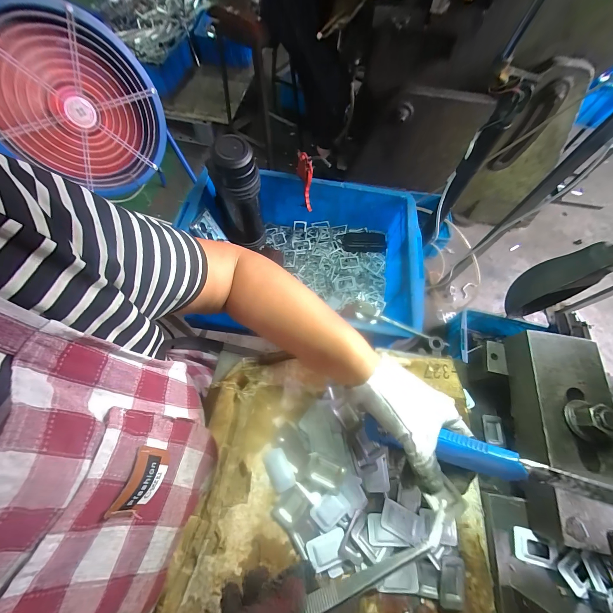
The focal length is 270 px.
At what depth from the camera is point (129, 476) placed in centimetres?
18.1

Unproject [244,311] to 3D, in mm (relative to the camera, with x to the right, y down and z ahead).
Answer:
(-70, 6, 302)

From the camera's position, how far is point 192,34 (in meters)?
1.237

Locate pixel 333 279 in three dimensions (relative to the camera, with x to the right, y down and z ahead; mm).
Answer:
(67, -68, 675)

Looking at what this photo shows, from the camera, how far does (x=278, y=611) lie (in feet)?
0.601

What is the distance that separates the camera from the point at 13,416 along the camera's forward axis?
0.138 m

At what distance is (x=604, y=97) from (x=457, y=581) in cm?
179.8

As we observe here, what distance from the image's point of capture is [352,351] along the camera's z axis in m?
0.254

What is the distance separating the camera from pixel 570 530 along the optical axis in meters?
0.237

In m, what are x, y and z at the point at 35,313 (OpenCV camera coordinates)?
(-0.158, 0.004, 0.156)

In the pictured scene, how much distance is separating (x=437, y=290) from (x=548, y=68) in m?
0.923

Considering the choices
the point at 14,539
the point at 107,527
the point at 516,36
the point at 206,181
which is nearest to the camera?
the point at 14,539

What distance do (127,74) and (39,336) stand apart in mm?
877

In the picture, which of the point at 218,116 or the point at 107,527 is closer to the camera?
the point at 107,527

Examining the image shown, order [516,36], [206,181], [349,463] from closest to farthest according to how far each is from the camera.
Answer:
[349,463] < [516,36] < [206,181]

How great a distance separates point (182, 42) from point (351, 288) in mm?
1507

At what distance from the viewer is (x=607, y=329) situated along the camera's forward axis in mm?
1283

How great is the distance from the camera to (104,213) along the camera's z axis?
200 mm

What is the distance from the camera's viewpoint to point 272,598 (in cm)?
19.0

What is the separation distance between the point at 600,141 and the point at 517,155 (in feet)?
2.298

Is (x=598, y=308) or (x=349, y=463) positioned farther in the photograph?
(x=598, y=308)

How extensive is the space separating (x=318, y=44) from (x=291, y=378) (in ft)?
3.743

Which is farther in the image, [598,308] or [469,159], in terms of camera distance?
[598,308]
